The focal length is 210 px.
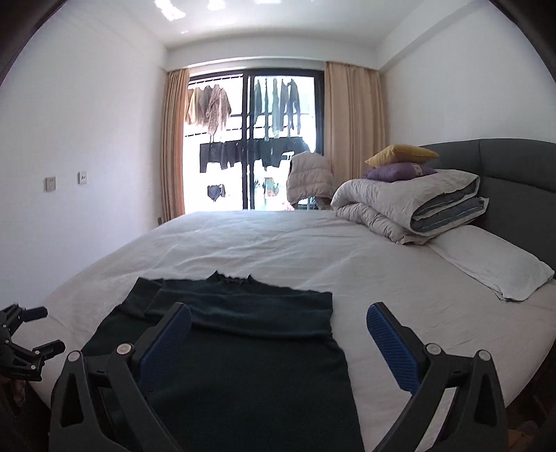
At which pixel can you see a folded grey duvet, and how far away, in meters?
(410, 205), 0.813 meters

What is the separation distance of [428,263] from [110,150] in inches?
91.68

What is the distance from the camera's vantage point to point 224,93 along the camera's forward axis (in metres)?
2.697

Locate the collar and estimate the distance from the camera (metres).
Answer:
(230, 278), 0.569 metres

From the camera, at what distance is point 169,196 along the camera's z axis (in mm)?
2357

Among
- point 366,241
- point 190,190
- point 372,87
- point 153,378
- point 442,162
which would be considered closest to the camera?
point 153,378

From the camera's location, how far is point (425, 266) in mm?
661

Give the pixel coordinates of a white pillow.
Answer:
(493, 267)

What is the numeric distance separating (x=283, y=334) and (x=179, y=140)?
261.0 cm

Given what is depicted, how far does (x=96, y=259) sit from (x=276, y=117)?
2.887m

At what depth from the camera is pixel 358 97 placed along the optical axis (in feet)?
6.837

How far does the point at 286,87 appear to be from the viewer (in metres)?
2.581

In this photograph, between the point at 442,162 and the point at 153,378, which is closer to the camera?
the point at 153,378

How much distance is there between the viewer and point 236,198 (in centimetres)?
384.8

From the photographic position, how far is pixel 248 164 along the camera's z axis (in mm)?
2598

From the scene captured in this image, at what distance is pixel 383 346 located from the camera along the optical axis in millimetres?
87

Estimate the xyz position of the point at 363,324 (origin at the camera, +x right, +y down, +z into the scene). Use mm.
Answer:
(174, 172, 392)

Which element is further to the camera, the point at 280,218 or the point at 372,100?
the point at 372,100

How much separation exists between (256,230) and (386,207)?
675mm

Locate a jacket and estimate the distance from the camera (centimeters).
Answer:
(309, 177), 224.1 centimeters

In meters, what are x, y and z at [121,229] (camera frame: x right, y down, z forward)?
(-1.477, -0.101, 1.613)
